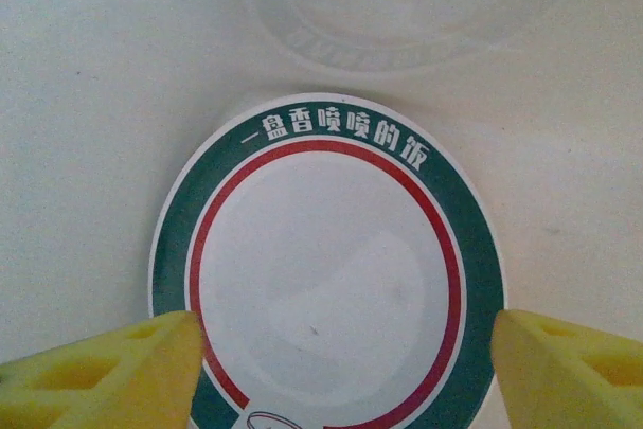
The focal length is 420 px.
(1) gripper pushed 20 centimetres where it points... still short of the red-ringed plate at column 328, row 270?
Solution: nope
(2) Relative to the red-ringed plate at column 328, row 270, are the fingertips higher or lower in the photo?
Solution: lower
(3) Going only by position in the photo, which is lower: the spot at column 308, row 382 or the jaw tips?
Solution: the spot at column 308, row 382
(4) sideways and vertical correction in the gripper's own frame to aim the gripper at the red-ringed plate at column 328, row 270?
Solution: left by 0.8 centimetres, then down by 6.2 centimetres
